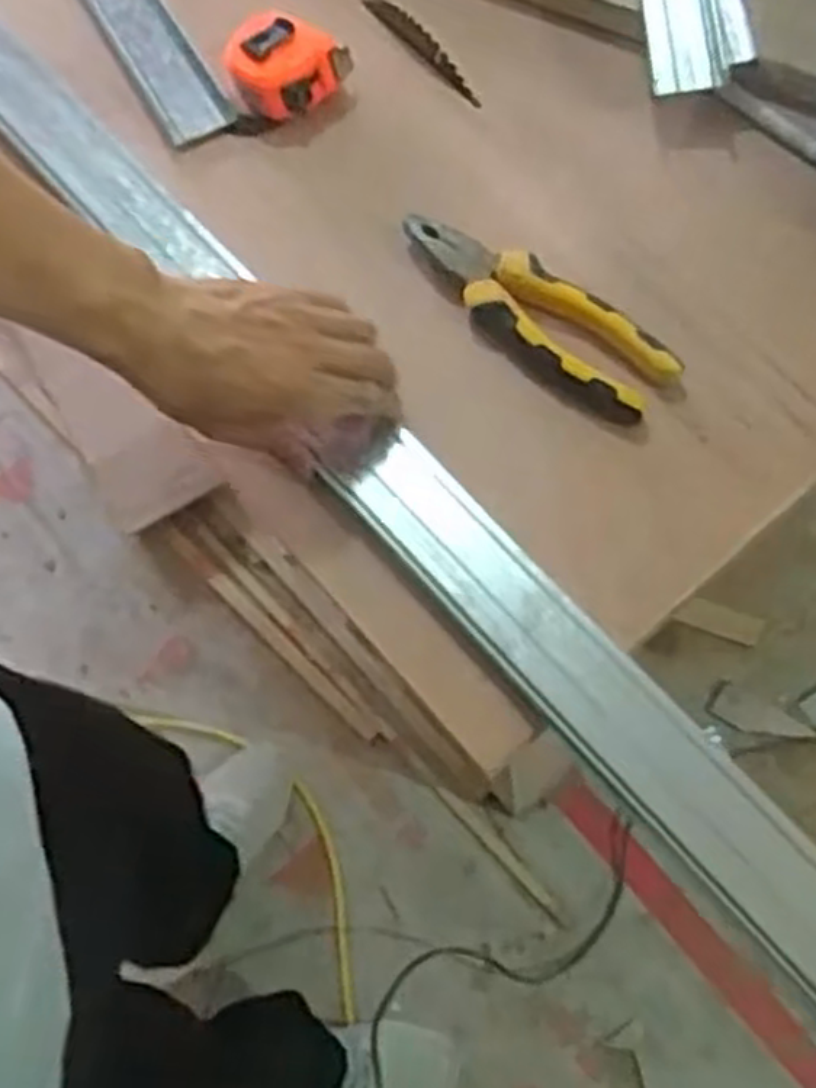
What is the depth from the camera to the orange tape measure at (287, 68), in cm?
72.0
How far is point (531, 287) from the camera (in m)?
0.636
